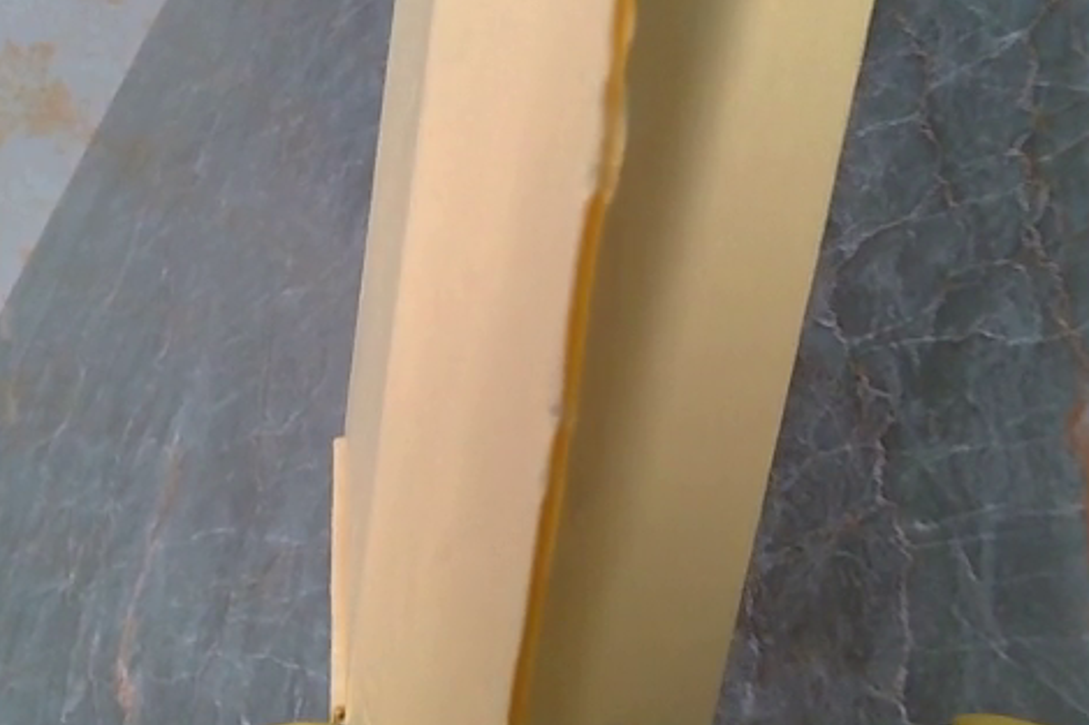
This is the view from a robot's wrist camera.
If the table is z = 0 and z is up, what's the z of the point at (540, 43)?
4.4 inches

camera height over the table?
5.5 inches

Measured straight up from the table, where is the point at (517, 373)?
4.1 inches

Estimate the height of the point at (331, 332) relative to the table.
0.0 inches

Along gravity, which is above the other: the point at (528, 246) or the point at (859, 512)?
the point at (528, 246)

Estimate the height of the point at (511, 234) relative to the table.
4.2 inches

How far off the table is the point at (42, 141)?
0.7 inches

